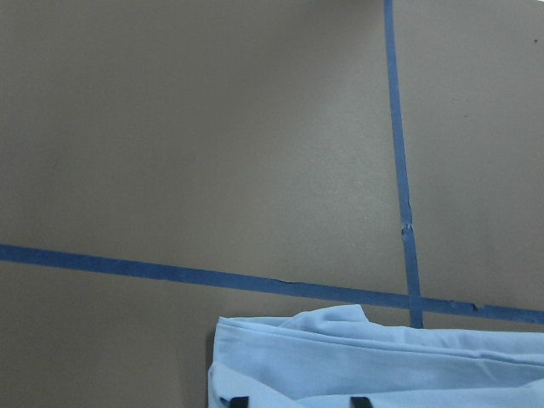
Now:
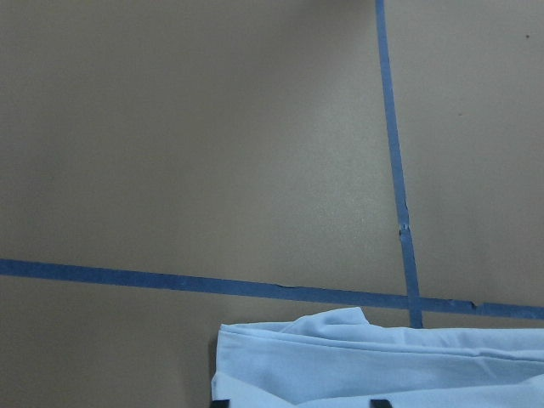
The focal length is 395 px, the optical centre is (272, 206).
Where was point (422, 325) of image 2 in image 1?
[422, 325]
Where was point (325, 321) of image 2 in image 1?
[324, 317]
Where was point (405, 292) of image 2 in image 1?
[405, 292]
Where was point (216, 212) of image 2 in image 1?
[217, 205]
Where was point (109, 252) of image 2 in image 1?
[109, 241]
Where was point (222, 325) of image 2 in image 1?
[220, 318]
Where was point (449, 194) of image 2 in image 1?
[453, 195]
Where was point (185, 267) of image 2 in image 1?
[185, 259]
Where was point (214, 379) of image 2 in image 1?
[211, 370]
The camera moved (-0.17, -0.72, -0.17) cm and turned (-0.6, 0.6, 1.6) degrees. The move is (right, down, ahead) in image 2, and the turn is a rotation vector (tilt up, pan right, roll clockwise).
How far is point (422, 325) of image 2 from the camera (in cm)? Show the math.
In image 1: (422, 325)
Lens distortion: small
Corrected for the turn = (422, 325) rotated by (0.6, -0.6, -1.6) degrees = (420, 316)
Disparity in y = 316 - 325 = -9 px, too small to triangulate
Depth by eye ~ 29.2 cm
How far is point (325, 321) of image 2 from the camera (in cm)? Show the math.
In image 1: (324, 317)
Lens distortion: small
Corrected for the turn = (324, 317) rotated by (0.6, -0.6, -1.6) degrees = (323, 311)
Disparity in y = 311 - 321 = -10 px
Pixels from centre = 311 - 206 = 105 px
Depth = (focal length * move down - pixels from centre * move ahead) / disparity = (395 * (-0.72) - 105 * (-0.17)) / (-10) = (-284.4 - (-17.85)) / (-10) = -266.55 / (-10) = 26.7 cm
